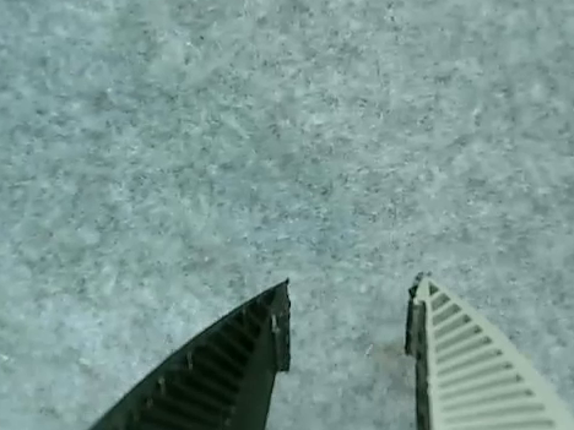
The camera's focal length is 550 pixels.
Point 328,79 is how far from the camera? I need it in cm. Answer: That's 13.2 centimetres.
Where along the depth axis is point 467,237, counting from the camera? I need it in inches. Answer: It's about 5.3 inches away.
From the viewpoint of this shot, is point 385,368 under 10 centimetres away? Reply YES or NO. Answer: NO
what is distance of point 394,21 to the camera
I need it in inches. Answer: Maybe 5.1 inches.
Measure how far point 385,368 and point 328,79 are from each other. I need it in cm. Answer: approx 7.3 centimetres
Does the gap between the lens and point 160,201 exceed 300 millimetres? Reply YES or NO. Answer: NO
